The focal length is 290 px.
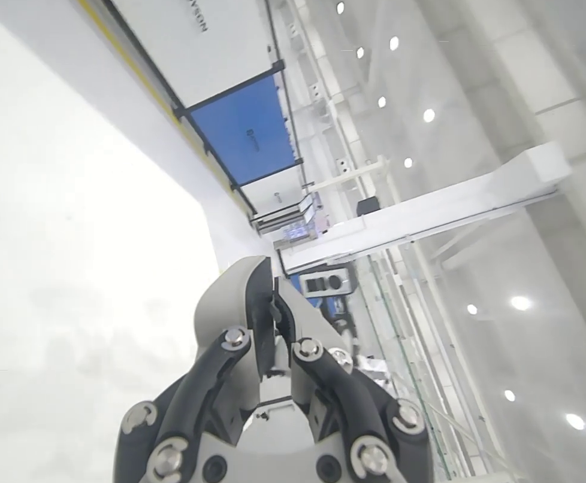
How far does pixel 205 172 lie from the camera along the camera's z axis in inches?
106.38

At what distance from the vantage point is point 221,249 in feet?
8.43

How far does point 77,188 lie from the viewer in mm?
325

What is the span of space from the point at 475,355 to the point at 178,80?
4.64 m

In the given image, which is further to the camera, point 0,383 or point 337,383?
point 0,383

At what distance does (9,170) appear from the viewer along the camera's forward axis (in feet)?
0.80

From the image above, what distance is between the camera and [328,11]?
5118 millimetres

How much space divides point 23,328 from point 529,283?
3803mm

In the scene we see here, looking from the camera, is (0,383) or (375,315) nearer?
(0,383)

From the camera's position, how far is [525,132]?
264.9cm

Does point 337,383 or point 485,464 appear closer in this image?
point 337,383

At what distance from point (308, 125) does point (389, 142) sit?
130.6 cm

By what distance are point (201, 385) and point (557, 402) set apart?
4212 mm

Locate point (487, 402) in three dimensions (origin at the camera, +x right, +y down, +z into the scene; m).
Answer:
(2.688, 2.213, 3.736)

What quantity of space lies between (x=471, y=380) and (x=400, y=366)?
3.193ft

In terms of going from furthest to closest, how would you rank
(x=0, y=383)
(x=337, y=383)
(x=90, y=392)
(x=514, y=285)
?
(x=514, y=285), (x=90, y=392), (x=0, y=383), (x=337, y=383)

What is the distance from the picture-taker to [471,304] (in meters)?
3.75

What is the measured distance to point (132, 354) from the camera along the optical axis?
321mm

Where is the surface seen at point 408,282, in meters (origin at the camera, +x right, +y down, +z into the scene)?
(1.884, 0.687, 4.634)

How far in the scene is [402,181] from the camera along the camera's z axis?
4.37 metres

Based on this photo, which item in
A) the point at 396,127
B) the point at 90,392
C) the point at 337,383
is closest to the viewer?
the point at 337,383

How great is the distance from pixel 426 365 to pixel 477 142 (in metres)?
3.19

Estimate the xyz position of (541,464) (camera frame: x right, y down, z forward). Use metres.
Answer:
(2.960, 2.603, 3.029)
